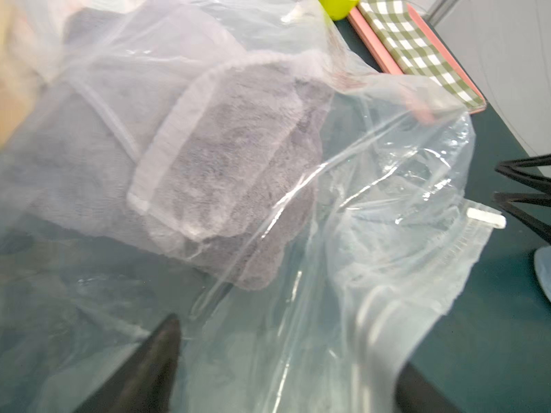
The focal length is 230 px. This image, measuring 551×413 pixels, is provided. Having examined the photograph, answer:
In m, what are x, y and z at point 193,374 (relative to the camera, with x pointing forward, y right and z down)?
(0.175, -0.063, 0.120)

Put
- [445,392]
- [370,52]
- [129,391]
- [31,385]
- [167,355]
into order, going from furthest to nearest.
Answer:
[370,52]
[445,392]
[31,385]
[167,355]
[129,391]

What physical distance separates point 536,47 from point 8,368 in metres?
0.870

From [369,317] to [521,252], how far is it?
0.313 meters

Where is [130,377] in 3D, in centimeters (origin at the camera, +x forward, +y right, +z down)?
(6.5, -4.1, 4.5)

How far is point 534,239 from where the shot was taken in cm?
39.2

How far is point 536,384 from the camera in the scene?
28.5 centimetres

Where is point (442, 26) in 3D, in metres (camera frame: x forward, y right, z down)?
(0.607, 0.431, -0.437)

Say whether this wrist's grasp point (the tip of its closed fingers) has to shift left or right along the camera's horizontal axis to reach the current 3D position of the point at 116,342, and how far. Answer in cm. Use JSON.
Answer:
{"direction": "left", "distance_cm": 11.1}

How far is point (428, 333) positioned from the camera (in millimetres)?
260

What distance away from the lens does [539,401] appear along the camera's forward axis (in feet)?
0.911

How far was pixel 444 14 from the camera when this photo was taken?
1.953 ft

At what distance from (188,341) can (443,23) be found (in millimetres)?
850

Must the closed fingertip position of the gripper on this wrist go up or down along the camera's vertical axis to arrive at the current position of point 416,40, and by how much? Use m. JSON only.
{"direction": "up", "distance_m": 0.377}

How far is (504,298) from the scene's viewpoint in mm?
318

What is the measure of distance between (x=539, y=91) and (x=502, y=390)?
551 millimetres

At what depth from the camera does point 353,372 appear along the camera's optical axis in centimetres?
21.1

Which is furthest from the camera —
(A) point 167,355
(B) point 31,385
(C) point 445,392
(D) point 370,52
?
(D) point 370,52

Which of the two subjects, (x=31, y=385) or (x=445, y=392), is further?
(x=445, y=392)

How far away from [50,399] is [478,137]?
0.644 meters

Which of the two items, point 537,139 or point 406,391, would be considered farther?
point 537,139

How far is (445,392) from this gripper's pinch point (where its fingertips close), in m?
0.260

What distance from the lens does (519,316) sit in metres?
0.315

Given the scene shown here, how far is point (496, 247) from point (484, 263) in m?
0.047

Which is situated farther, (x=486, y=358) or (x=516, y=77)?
(x=516, y=77)

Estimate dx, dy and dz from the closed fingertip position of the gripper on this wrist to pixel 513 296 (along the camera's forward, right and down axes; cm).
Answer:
(22.9, 32.3, 6.4)

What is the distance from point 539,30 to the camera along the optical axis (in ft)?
1.554
